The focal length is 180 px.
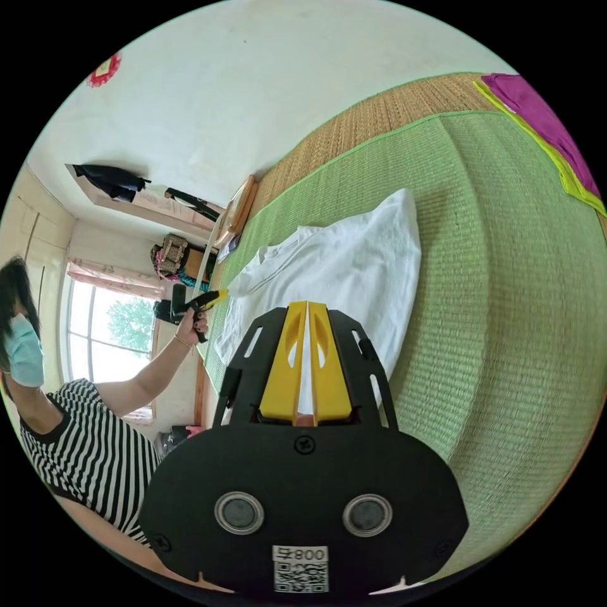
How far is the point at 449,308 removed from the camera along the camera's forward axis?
148mm

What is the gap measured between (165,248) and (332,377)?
2.667 meters

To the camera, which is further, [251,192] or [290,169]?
[251,192]

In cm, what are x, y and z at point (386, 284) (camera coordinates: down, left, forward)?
(-2.8, -9.8, 20.3)

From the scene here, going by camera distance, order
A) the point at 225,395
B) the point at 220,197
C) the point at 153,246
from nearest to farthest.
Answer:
the point at 225,395 < the point at 220,197 < the point at 153,246

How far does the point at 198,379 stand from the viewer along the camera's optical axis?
2941 mm

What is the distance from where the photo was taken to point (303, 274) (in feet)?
1.097

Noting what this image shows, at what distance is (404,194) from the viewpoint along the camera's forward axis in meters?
0.175

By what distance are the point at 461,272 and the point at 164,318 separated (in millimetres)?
3443

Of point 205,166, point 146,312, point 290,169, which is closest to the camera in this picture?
point 290,169

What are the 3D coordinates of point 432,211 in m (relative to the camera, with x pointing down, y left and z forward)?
(-0.124, -0.162, 0.174)

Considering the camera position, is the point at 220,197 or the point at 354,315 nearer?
the point at 354,315

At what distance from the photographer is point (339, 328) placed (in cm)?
9.6

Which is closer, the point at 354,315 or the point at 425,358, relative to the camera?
the point at 425,358

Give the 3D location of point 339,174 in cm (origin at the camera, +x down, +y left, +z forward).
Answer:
(-30.1, -7.4, 32.9)

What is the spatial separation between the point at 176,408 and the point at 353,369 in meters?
4.134

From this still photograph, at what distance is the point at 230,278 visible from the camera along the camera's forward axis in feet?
2.479

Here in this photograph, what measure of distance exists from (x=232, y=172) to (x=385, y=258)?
3.370 feet

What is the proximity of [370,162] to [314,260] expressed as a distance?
0.764 ft

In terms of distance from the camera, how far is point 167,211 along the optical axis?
1.430m

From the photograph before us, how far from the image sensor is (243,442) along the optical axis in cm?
4.3

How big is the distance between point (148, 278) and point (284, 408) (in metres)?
3.337

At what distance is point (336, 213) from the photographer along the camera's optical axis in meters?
0.315
